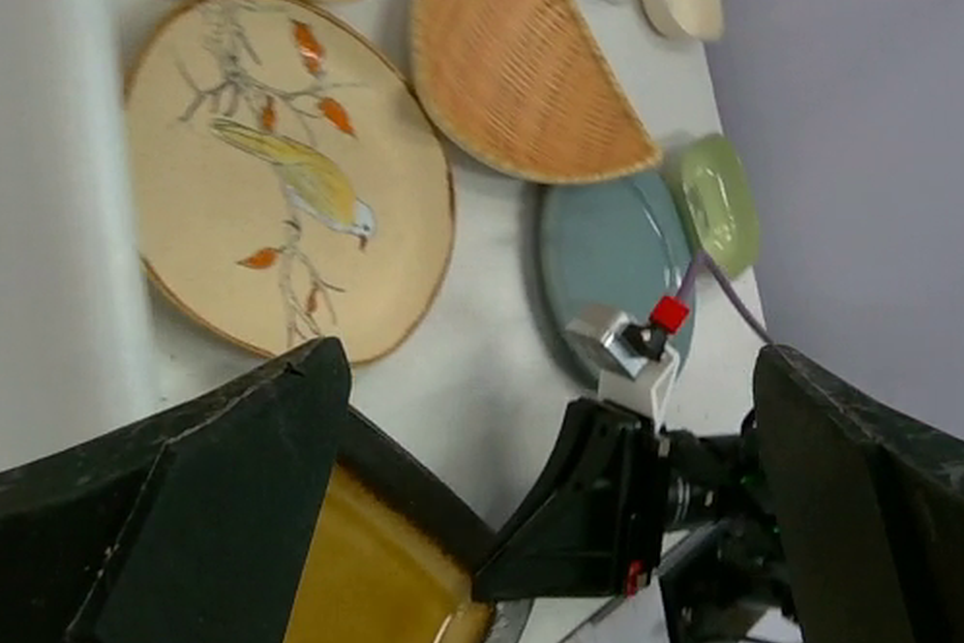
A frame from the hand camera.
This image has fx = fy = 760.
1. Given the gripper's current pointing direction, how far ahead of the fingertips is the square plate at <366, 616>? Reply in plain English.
Only counting the approach direction, the square plate at <366, 616> is forward of the fingertip plane by 2.3 cm.
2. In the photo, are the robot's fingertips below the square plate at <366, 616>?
No.
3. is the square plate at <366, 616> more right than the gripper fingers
no
